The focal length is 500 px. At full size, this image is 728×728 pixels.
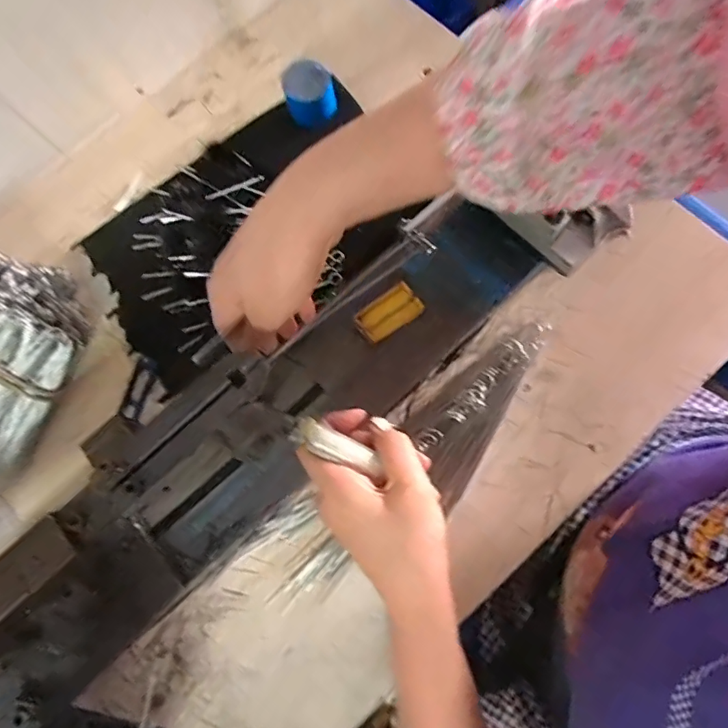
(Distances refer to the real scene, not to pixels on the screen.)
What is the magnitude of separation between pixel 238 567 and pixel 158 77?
0.51 m

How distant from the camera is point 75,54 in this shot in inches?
18.81

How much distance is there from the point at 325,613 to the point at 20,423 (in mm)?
303

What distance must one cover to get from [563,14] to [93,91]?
49.1 centimetres

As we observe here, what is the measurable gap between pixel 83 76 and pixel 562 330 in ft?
1.72

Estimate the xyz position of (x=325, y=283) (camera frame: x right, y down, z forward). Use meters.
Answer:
(-0.035, -0.073, 0.455)

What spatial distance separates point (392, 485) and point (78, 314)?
0.36 metres

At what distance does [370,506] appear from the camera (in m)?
0.29

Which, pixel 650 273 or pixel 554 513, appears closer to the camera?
pixel 554 513

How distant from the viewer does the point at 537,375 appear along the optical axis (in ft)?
1.42

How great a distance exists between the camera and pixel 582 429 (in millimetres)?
420

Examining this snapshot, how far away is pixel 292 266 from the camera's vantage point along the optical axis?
0.894 ft

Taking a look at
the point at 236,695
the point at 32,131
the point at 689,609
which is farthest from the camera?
the point at 32,131

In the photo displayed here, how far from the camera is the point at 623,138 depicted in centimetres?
21.3

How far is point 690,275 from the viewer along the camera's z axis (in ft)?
1.49

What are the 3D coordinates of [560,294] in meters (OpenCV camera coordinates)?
(0.180, -0.064, 0.456)

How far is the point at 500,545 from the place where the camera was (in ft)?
1.29

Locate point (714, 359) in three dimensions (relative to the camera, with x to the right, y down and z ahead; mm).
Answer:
(303, -4, 429)

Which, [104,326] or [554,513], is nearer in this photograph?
[554,513]

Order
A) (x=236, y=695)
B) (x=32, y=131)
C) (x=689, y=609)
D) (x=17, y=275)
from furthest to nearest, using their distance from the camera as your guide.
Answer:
1. (x=32, y=131)
2. (x=17, y=275)
3. (x=236, y=695)
4. (x=689, y=609)

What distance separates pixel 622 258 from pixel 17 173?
60.6 centimetres

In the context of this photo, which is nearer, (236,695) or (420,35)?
(236,695)

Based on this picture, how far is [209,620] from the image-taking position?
1.334ft
